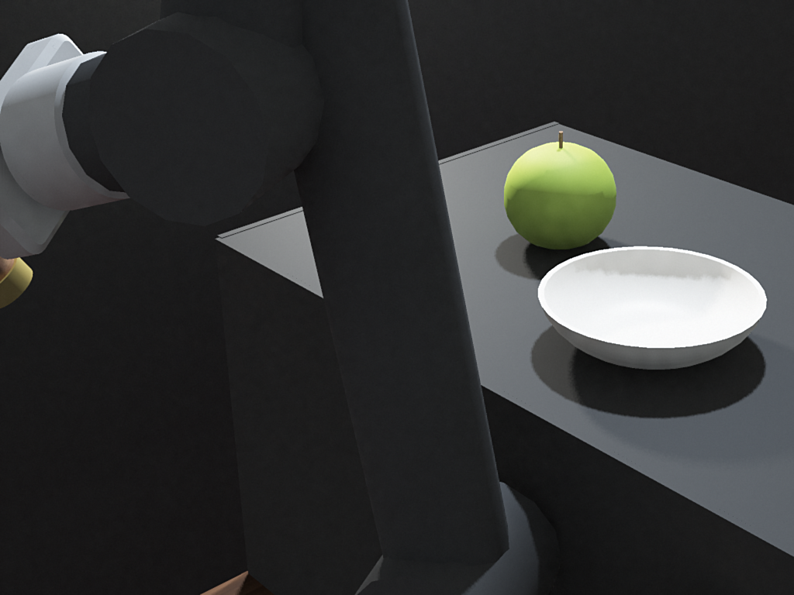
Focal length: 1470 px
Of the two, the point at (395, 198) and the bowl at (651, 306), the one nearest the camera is the point at (395, 198).
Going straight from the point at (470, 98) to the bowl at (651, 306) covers 54.5 centimeters.
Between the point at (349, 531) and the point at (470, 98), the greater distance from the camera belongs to the point at (470, 98).
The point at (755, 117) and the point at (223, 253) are 87.4 centimeters apart.
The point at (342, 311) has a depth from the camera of 65.2 centimeters.
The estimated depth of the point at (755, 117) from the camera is 163.6 centimeters.
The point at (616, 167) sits 103.7 centimeters from the camera.
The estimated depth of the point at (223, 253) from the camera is 94.8 centimeters.
